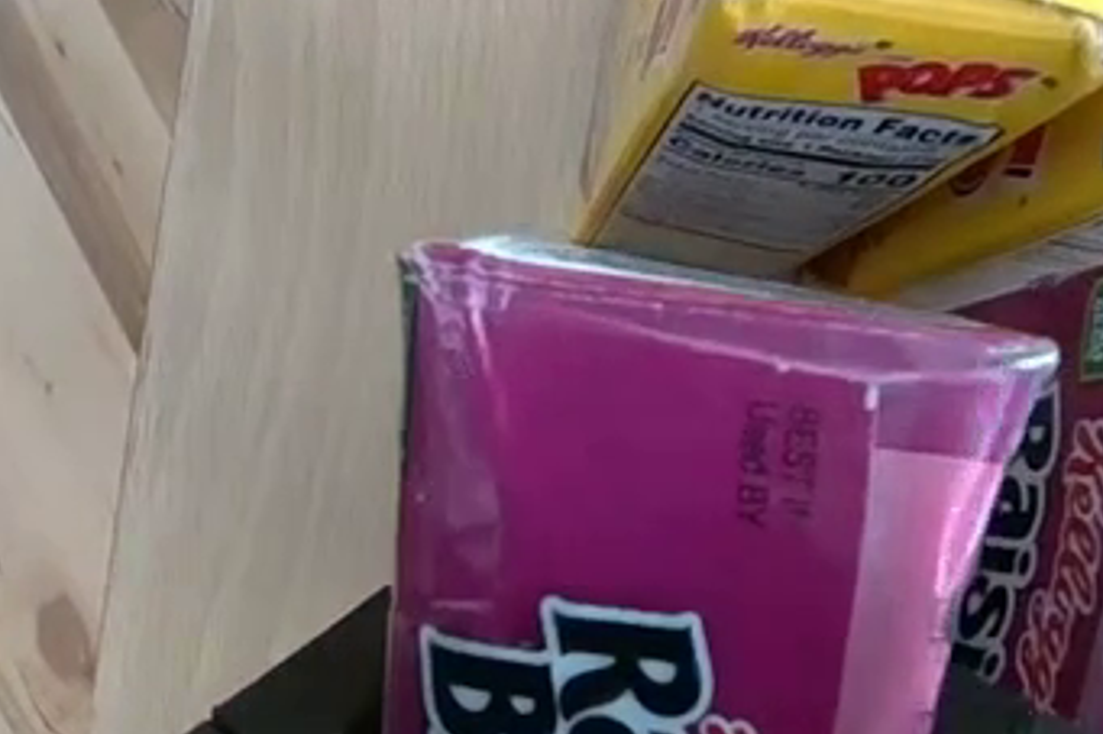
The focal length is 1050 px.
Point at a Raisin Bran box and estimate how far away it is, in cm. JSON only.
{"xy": [713, 447], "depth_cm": 6.6}
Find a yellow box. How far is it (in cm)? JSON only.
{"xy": [878, 8], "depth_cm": 10.1}
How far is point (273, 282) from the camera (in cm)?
21.7
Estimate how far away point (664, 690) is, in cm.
6.8
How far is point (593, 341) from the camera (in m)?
0.066
